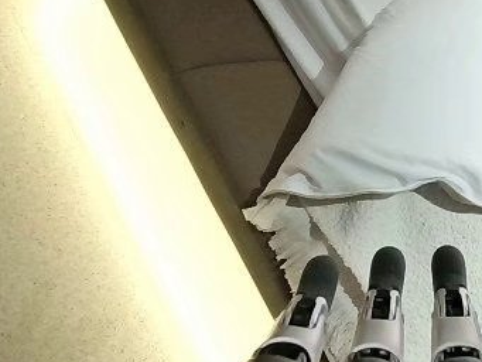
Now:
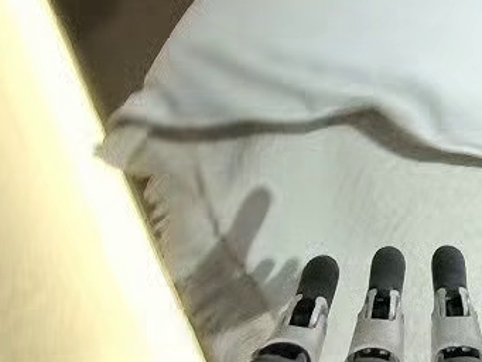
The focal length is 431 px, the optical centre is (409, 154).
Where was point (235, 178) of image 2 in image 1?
[348, 230]
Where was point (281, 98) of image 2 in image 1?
[384, 178]
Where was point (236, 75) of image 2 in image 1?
[356, 164]
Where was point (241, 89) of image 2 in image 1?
[359, 173]
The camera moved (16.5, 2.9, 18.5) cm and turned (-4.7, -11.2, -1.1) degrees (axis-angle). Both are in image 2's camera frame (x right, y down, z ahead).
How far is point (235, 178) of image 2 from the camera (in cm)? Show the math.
Same point in image 1: (348, 230)
Lens distortion: small
Corrected for the turn = (348, 230) rotated by (4.7, 11.2, 1.1) degrees = (432, 193)
Parallax in x = 432 − 235 = 197 px
Pixels from centre = 432 − 409 = 23 px
Depth = (focal length × move right − pixels from centre × move ahead) ÷ parallax = (431 × 16.5 − 23 × 18.5) ÷ 197 = (7111.5 − 425.5) ÷ 197 = 6686 ÷ 197 = 33.9 cm
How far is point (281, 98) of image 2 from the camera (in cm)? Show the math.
Same point in image 1: (384, 178)
Lens distortion: small
Corrected for the turn = (384, 178) rotated by (4.7, 11.2, 1.1) degrees = (469, 143)
Parallax in x = 469 − 281 = 188 px
Pixels from centre = 469 − 409 = 60 px
Depth = (focal length × move right − pixels from centre × move ahead) ÷ parallax = (431 × 16.5 − 60 × 18.5) ÷ 188 = (7111.5 − 1110) ÷ 188 = 6001.5 ÷ 188 = 31.9 cm
